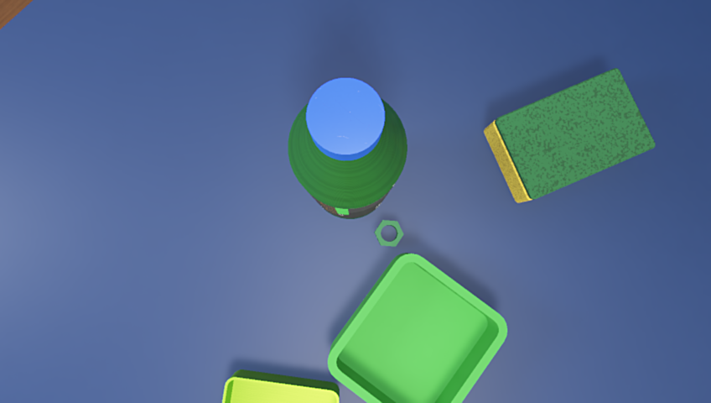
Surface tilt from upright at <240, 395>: 90 degrees
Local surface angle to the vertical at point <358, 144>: 90 degrees
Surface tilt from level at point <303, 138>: 65 degrees
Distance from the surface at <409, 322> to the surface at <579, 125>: 0.19 metres
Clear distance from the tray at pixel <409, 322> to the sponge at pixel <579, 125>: 0.08 metres
